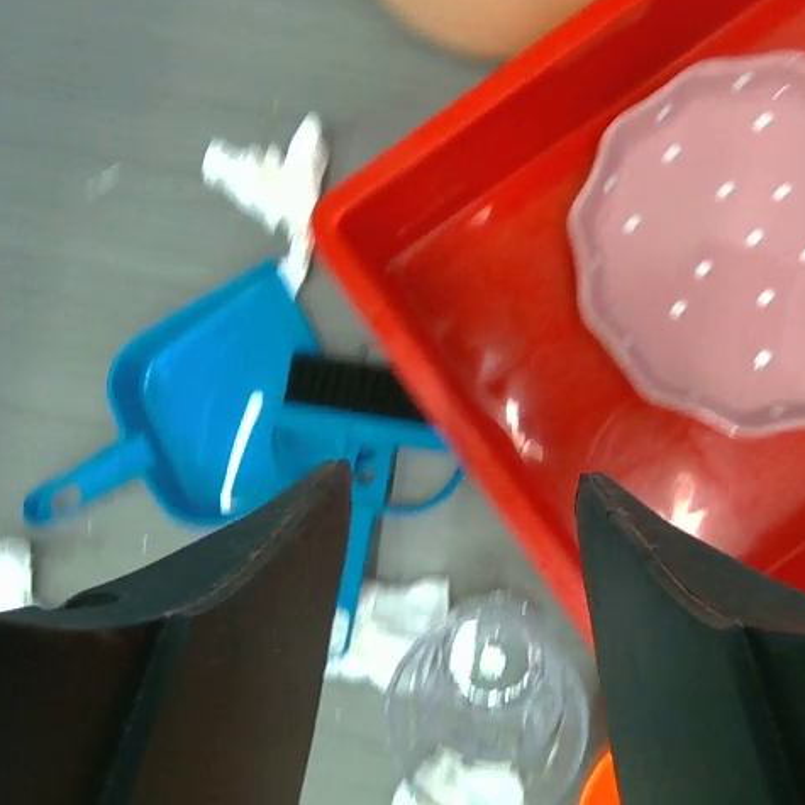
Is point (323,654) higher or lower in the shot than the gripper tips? Lower
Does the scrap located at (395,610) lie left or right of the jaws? Left
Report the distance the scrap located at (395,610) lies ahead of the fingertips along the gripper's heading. 59 mm
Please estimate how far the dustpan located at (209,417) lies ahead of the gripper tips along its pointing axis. 148 mm
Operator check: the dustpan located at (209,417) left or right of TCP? Left
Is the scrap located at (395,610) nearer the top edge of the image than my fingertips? No
